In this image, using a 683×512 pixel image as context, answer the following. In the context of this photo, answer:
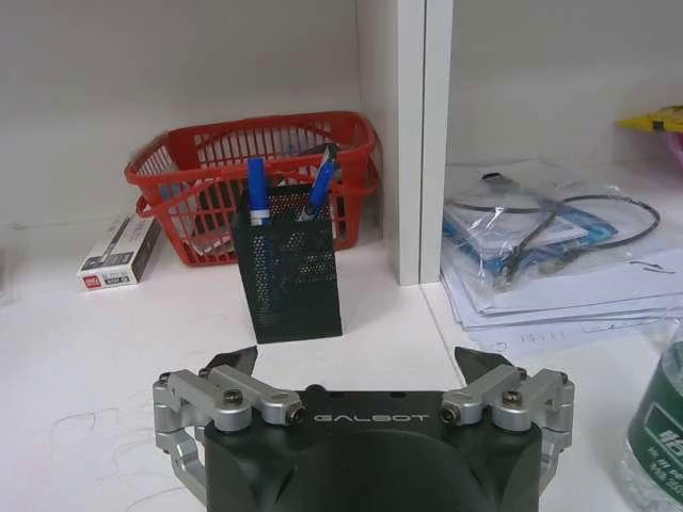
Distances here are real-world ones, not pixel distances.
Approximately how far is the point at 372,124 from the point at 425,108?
13.2cm

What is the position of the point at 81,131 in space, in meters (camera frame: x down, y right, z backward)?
(-0.162, -0.326, -0.530)

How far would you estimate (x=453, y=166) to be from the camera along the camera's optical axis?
0.61 meters

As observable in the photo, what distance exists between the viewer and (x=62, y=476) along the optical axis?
254 mm

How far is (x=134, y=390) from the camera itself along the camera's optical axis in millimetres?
312

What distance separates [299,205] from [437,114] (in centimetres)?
13.5

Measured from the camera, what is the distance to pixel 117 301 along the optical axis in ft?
1.37

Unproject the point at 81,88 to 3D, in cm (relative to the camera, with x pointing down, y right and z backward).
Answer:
(-20.9, -31.2, -50.6)

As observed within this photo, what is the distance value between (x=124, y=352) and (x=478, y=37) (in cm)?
53.8

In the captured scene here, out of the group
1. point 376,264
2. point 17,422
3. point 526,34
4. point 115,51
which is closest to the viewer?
point 17,422

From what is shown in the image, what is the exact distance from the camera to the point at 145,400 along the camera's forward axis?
0.994 ft

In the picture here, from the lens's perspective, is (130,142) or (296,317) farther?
(130,142)

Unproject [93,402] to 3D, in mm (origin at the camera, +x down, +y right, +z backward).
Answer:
(106, -178, -304)

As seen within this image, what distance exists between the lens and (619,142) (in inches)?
24.19

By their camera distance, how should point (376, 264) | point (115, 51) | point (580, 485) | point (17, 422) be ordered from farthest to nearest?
point (115, 51) > point (376, 264) > point (17, 422) > point (580, 485)

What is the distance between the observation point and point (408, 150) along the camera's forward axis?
34.2cm

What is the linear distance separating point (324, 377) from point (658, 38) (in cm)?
62.4

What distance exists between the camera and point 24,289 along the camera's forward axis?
17.61 inches

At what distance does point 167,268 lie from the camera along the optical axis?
46.7cm

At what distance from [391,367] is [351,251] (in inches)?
7.25

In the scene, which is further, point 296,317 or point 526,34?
point 526,34

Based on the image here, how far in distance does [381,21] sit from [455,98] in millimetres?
236

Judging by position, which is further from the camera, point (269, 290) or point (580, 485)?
point (269, 290)
